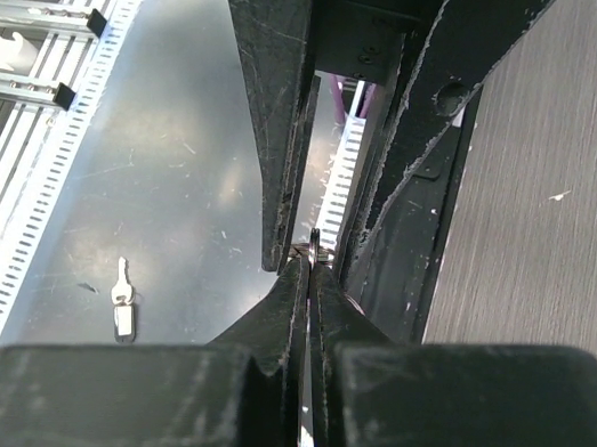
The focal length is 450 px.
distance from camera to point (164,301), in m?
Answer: Roughly 0.512 metres from the viewpoint.
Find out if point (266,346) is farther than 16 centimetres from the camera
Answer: No.
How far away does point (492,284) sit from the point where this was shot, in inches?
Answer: Its depth is about 17.5 inches.
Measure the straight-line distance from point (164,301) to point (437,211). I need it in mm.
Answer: That's roughly 319 millimetres.
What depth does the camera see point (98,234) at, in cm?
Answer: I'd estimate 55.1 centimetres.
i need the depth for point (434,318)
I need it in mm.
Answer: Somewhere near 448 millimetres.
